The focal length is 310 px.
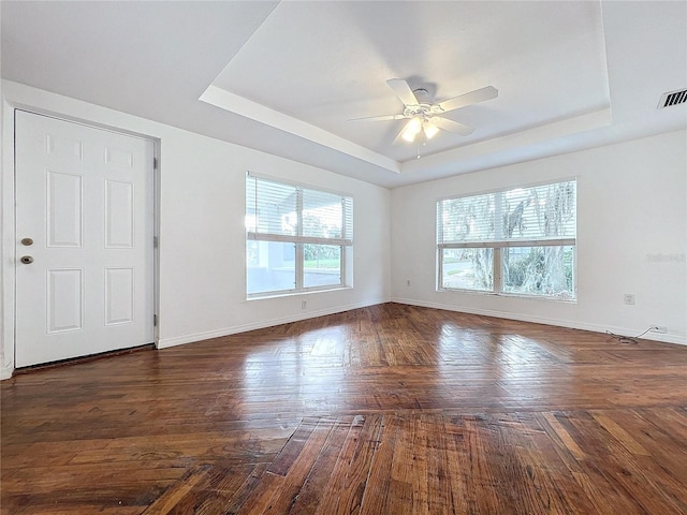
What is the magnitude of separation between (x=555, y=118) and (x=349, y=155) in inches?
92.3

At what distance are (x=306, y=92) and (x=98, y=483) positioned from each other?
9.73ft

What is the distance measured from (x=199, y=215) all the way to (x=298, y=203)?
1486 mm

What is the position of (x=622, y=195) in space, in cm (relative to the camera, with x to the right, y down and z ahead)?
(329, -73, 362)

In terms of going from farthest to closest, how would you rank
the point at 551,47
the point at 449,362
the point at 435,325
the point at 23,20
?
the point at 435,325 > the point at 449,362 > the point at 551,47 > the point at 23,20

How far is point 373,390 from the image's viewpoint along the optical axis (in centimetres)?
218

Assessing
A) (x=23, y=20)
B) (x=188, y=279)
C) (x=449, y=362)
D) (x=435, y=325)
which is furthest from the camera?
(x=435, y=325)

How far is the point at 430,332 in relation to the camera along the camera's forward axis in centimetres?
379

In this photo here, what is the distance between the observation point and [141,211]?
3100 mm

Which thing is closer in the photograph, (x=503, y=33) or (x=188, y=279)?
(x=503, y=33)

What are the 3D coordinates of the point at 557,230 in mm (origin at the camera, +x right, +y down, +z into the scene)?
(2872, -367, 4109)

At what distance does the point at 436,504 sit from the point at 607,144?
173 inches

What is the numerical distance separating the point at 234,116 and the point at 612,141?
166 inches

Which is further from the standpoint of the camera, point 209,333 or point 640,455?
point 209,333

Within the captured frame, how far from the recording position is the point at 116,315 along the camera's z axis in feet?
9.73

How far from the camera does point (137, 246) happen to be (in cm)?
309

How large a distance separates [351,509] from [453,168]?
14.8ft

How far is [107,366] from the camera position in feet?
8.60

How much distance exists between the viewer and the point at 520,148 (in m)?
3.80

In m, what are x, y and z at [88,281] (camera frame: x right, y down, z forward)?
(-2.33, 0.22, 2.80)

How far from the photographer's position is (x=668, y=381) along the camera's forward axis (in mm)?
2320

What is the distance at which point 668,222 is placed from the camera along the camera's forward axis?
11.0 feet

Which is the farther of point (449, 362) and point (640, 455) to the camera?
point (449, 362)
